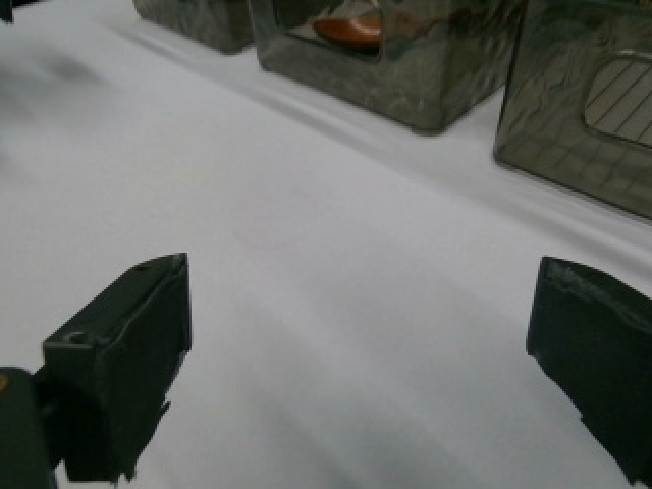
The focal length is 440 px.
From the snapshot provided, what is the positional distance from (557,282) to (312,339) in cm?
8.8

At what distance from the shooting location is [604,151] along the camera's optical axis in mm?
175

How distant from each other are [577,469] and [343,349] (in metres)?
0.073

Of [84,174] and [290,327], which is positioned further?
[84,174]

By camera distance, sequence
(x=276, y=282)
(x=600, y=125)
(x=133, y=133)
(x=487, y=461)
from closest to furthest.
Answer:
(x=487, y=461)
(x=276, y=282)
(x=600, y=125)
(x=133, y=133)

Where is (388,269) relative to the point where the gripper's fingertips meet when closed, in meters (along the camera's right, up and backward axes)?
(0.018, -0.003, -0.060)

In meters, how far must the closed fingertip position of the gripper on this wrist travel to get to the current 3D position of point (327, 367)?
0.048

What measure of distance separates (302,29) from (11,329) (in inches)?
9.37

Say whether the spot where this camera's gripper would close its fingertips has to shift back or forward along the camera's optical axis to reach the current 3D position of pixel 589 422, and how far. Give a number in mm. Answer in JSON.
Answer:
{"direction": "back", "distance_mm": 34}

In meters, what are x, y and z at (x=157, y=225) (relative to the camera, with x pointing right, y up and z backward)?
(-0.078, 0.009, -0.204)

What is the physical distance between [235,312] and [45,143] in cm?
19.3

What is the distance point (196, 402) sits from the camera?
5.57 inches

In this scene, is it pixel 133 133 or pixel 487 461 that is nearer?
pixel 487 461

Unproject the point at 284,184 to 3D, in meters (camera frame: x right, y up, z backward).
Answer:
(-0.021, 0.029, -0.216)

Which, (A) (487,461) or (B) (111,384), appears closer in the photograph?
(B) (111,384)

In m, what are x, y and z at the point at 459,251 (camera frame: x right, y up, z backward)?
(0.052, -0.003, -0.176)

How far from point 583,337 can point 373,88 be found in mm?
190

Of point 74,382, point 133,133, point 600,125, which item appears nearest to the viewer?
point 74,382

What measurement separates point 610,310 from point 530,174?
146mm

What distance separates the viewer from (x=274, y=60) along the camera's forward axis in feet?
0.949

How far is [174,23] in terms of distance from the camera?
1.178ft

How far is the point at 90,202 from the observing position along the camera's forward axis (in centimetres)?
22.1

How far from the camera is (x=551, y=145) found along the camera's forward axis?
190 millimetres

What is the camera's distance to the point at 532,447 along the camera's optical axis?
0.124 metres

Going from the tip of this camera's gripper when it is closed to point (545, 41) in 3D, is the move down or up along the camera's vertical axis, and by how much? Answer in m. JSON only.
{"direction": "up", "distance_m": 0.083}

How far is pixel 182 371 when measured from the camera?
0.494 ft

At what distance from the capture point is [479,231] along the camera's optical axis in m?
0.182
